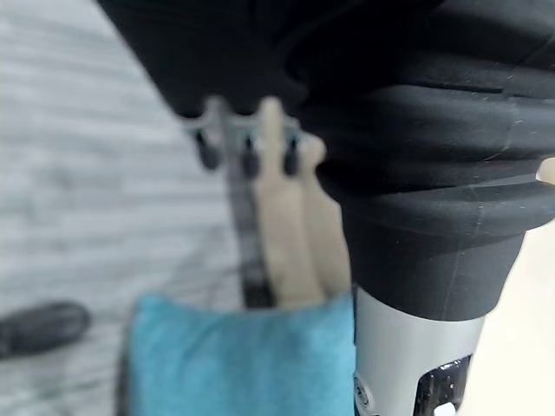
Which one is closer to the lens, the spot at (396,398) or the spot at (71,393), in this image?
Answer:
Pretty sure it's the spot at (396,398).
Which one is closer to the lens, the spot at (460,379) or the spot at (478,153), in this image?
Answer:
Pretty sure it's the spot at (478,153).
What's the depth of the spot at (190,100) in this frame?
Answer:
The depth is 87 mm.
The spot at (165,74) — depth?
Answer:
77 mm from the camera.
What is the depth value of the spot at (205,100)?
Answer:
87 mm from the camera.
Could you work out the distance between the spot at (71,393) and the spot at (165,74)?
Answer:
I get 550 mm.
